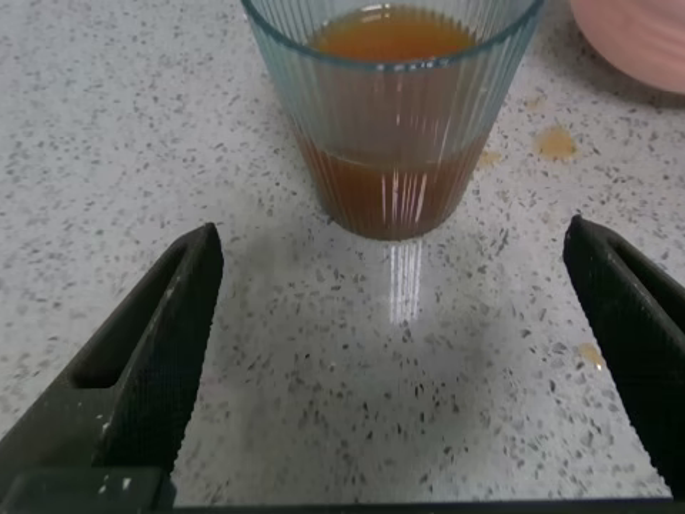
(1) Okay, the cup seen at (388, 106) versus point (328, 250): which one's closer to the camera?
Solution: the cup seen at (388, 106)
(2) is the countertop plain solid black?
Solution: no, it's speckled light grey
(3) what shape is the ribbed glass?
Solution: round, tapering toward the base
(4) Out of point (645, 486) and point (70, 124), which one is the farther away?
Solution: point (70, 124)
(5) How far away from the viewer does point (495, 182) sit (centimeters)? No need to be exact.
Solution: 21 cm
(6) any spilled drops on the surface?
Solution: Yes, there are a few brownish drops on the right side.
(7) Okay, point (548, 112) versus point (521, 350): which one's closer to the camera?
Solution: point (521, 350)
